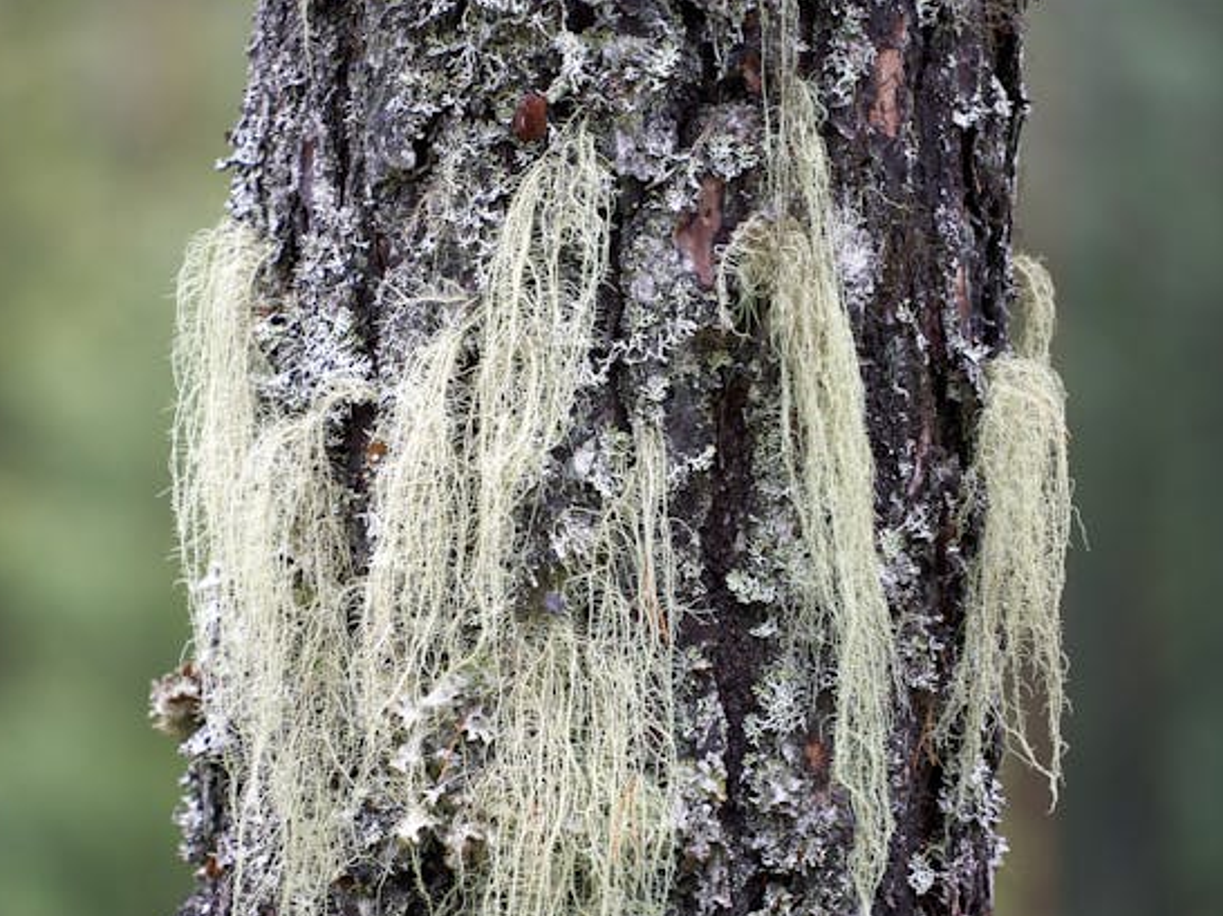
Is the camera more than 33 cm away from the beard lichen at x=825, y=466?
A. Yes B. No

A

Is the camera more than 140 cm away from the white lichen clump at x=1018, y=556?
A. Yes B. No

B

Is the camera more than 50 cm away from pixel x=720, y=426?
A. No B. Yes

B

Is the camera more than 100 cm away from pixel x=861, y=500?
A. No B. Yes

A

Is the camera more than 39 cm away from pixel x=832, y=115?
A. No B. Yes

B

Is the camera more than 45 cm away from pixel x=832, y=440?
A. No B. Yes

B

